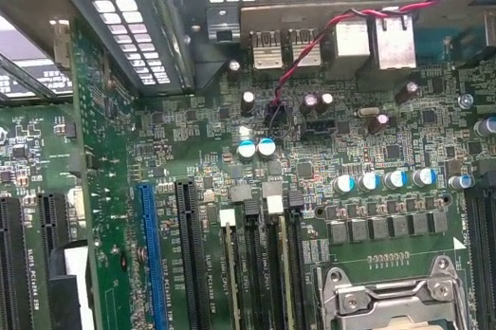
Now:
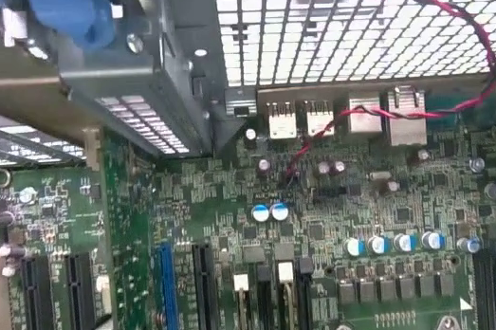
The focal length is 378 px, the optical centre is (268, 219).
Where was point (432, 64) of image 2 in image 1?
out of view
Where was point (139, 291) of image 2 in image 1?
[117, 212]
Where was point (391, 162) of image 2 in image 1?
[379, 99]
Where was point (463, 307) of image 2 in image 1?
[457, 247]
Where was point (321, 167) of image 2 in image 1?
[308, 99]
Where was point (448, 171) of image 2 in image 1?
[436, 108]
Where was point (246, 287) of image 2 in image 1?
[232, 223]
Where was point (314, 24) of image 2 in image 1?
out of view
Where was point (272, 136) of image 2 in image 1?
[257, 66]
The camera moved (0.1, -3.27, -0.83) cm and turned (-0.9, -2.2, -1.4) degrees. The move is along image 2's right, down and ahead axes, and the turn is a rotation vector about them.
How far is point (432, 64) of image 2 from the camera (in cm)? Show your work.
Match in image 1: out of view, so can't triangulate
Depth ≈ 14.5 cm
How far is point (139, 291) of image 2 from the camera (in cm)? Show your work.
Match in image 1: (117, 212)
Lens distortion: small
Without the rotation = (117, 212) rotated by (0.9, 2.2, 1.4) degrees = (134, 203)
Shift in y = 203 - 291 = -88 px
Pixels from centre = 203 - 219 = -16 px
Depth = (focal length * move down - pixels from centre * move ahead) / shift = (378 * (-3.27) - (-16) * (-0.83)) / (-88) = (-1236.06 - 13.28) / (-88) = -1249.34 / (-88) = 14.2 cm
